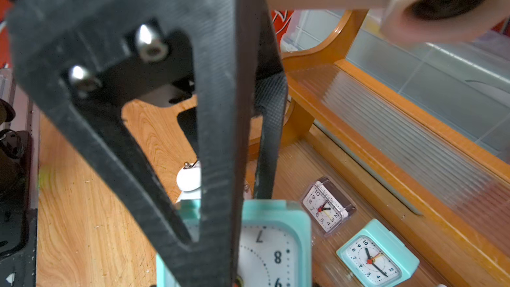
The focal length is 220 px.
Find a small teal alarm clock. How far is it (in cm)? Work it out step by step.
Position in the image: (375, 254)
Edge pixels: (357, 278), (400, 240)
Apparent span = sqrt((400 - 357)**2 + (278 - 240)**2) = 57 px
True span ~ 6.6 cm
Depth = focal length * true span / apparent span = 220 * 6.6 / 57 = 25.5 cm
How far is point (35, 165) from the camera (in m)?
0.34
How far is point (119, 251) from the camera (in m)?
0.27
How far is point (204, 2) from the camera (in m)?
0.05
